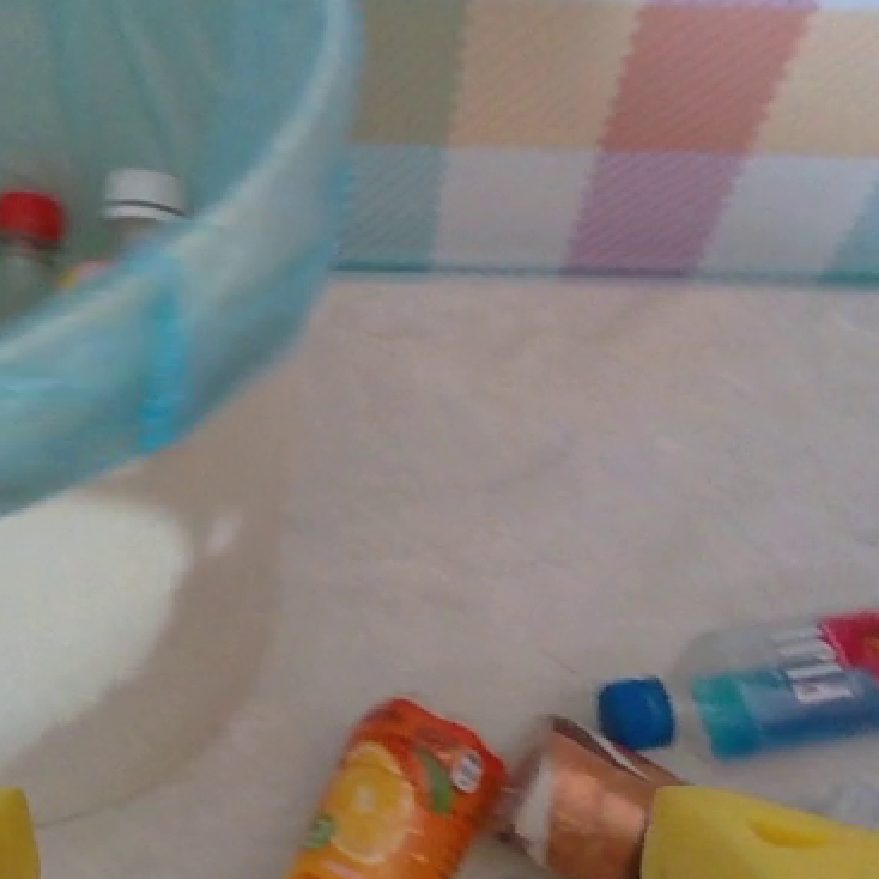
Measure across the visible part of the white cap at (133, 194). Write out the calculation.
True size ≈ 3.1 cm
Opposite edges: (104, 193), (186, 196)
Apparent size = √((186 − 104)² + (196 − 193)²) = 82 px
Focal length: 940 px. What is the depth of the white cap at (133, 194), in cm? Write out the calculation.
Distance = focal length × true size ÷ apparent size = 940 × 3.1 ÷ 82 = 35.5 cm
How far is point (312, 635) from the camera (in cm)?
44.9
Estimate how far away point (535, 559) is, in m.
0.477
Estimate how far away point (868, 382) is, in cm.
55.2
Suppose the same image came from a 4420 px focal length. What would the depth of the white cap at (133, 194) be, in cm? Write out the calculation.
Distance = focal length × true size ÷ apparent size = 4420 × 3.1 ÷ 82 = 167.1 cm
